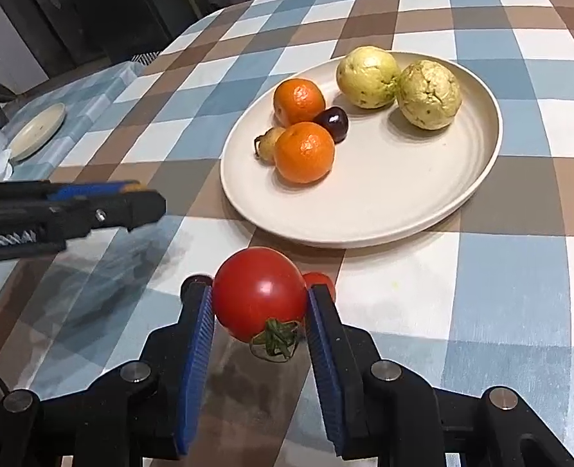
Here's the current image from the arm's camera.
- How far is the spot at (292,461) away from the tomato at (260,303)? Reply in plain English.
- The estimated distance from the tomato at (260,303) to the spot at (292,461) is 105 mm.
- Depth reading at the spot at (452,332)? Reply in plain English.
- Judging by eye, the spot at (452,332) is 180 mm from the camera.
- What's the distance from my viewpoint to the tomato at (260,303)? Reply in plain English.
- The tomato at (260,303) sits 111 mm from the camera.
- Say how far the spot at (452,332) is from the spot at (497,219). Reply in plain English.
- The vector from the spot at (452,332) to the spot at (497,219) has a length of 75 mm.
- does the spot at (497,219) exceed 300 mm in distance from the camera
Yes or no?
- No.
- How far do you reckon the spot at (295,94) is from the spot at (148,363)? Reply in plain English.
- The straight-line distance between the spot at (295,94) and the spot at (148,363) is 246 mm.
